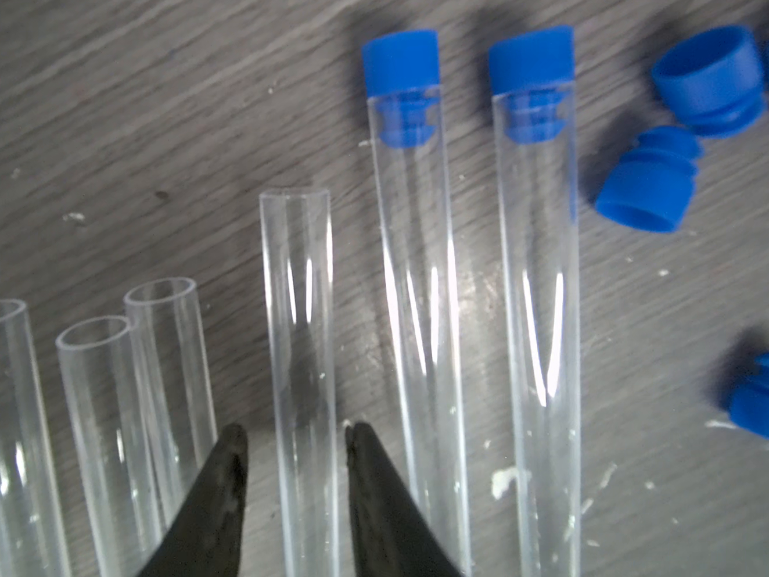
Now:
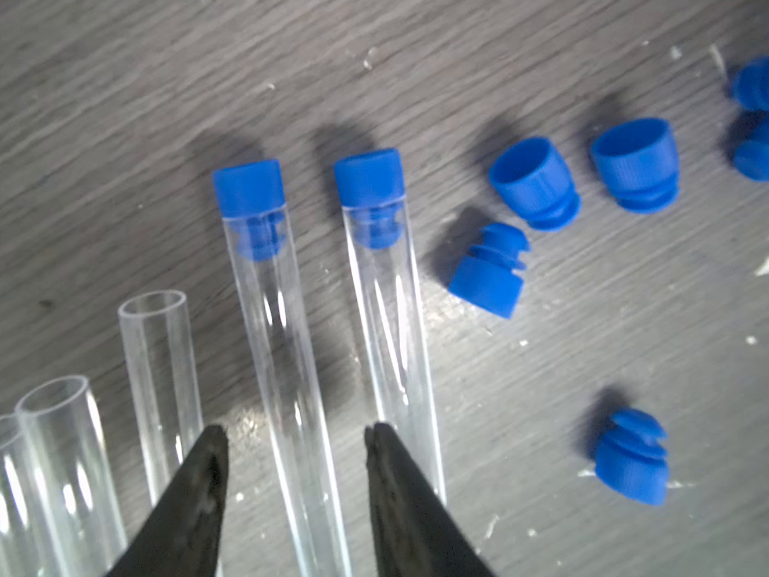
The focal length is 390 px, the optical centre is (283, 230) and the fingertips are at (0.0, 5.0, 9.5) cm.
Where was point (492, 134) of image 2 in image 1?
[655, 31]
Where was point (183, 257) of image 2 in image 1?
[310, 151]
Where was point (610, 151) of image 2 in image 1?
out of view
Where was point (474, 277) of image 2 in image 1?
[636, 183]
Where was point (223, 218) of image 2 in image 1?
[368, 98]
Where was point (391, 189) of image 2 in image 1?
[560, 70]
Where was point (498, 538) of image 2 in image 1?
[614, 489]
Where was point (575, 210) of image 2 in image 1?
[755, 113]
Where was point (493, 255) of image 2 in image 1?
[661, 157]
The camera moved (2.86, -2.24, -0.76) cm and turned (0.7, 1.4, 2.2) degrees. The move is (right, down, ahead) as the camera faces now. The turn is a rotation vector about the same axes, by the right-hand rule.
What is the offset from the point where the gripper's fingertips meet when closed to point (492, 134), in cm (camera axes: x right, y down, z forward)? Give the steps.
Same point in image 1: (655, 31)
Lens distortion: small
Corrected for the turn = (655, 31) rotated by (-0.7, -1.4, -2.2) degrees = (627, 28)
Shift in x = 627 - 492 = 135 px
Pixels from centre = 627 - 283 = 344 px
Depth = (focal length * move right - pixels from centre * move ahead) / shift = (390 * 2.86 - 344 * (-0.76)) / 135 = (1115.4 - (-261.44)) / 135 = 1376.84 / 135 = 10.2 cm
Right of the camera = (x - centre x) * depth / focal length = (492 - 283) * 10.2 / 390 = 5.5 cm
Down from the camera = (y - centre y) * depth / focal length = (134 - 230) * 10.2 / 390 = -2.5 cm
Offset = (right, down, depth) - fingertips = (5.5, -2.5, 10.2) - (0.0, 5.0, 9.5) = (5.5, -7.5, 0.7) cm
Would the fingertips close on that exact spot? no
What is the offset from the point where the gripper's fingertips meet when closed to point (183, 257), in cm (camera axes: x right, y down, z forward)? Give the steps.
Same point in image 1: (310, 151)
Lens distortion: small
Corrected for the turn = (310, 151) rotated by (-0.7, -1.4, -2.2) degrees = (297, 155)
Shift in x = 297 - 183 = 114 px
Pixels from centre = 297 - 283 = 14 px
Depth = (focal length * move right - pixels from centre * move ahead) / shift = (390 * 2.86 - 14 * (-0.76)) / 114 = (1115.4 - (-10.64)) / 114 = 1126.04 / 114 = 9.9 cm
Right of the camera = (x - centre x) * depth / focal length = (183 - 283) * 9.9 / 390 = -2.5 cm
Down from the camera = (y - centre y) * depth / focal length = (257 - 230) * 9.9 / 390 = 0.7 cm
Offset = (right, down, depth) - fingertips = (-2.5, 0.7, 9.9) - (0.0, 5.0, 9.5) = (-2.5, -4.3, 0.4) cm
Would the fingertips close on that exact spot? no
